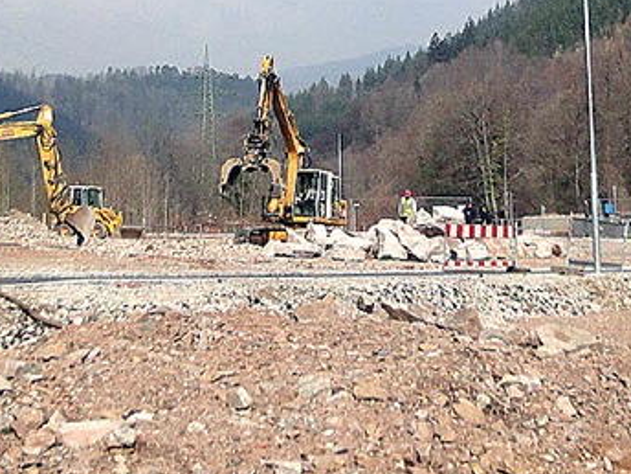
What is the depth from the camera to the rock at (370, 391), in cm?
1038.3
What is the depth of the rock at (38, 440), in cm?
954.7
